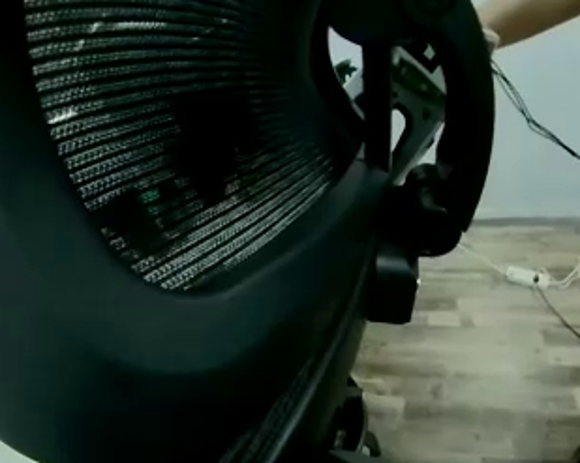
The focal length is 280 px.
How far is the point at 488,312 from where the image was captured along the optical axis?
3.879 ft

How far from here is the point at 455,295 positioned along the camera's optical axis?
4.342 ft

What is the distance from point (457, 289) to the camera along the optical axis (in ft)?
4.442

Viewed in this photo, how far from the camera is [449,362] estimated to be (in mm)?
1011

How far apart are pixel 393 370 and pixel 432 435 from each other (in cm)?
30.5

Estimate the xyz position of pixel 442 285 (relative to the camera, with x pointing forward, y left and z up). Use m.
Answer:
(1.402, -0.786, -0.242)

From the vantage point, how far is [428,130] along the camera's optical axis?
0.269 metres

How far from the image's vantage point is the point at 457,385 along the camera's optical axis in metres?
0.918

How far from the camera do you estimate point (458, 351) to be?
104.6 centimetres

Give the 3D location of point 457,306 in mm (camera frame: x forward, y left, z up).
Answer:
(1257, -802, -310)

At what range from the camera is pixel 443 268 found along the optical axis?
1.506 meters

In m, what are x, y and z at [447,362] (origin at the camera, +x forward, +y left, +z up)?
(1.012, -0.656, -0.483)

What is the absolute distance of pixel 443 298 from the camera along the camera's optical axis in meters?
1.319
